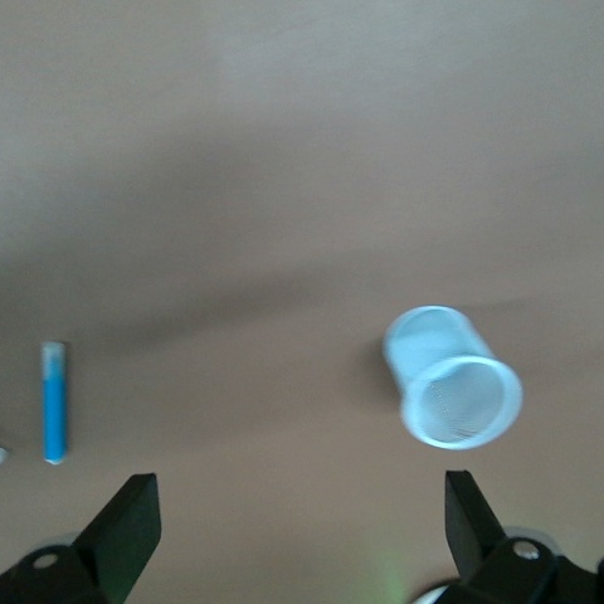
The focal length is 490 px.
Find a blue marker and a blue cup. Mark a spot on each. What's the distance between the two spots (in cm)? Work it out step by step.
Blue marker: pixel (53, 351), depth ~ 43.8 cm
Blue cup: pixel (462, 395), depth ~ 45.1 cm
Offset in the image plane ~ 37.5 cm
Depth offset = 45.1 - 43.8 = 1.3 cm
Distance = sqrt(offset in the image plane**2 + depth offset**2) = sqrt(37.5**2 + 1.3**2) = 37.5 cm
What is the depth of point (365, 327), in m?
0.46
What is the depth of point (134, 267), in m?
0.42
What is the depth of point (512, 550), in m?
0.10
